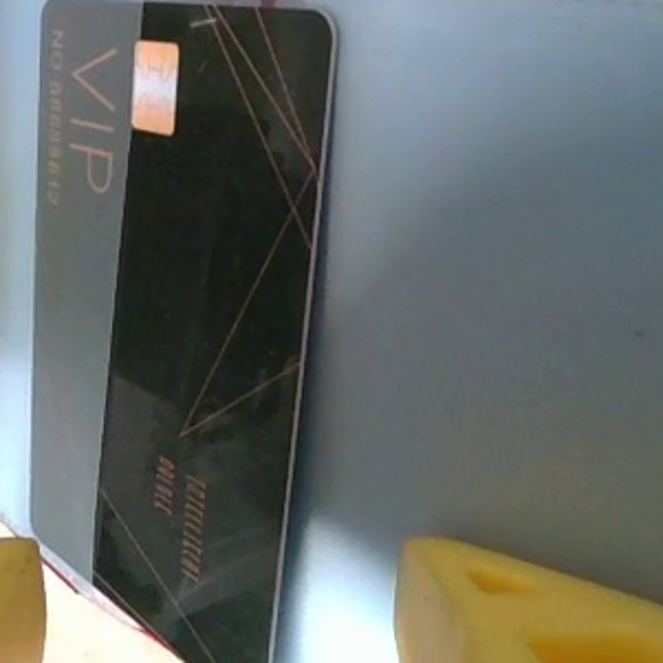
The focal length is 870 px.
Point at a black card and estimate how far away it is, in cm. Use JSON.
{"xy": [212, 157], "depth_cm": 10.3}
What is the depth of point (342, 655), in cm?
10.2
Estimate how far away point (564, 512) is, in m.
0.081
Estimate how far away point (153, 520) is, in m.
0.120
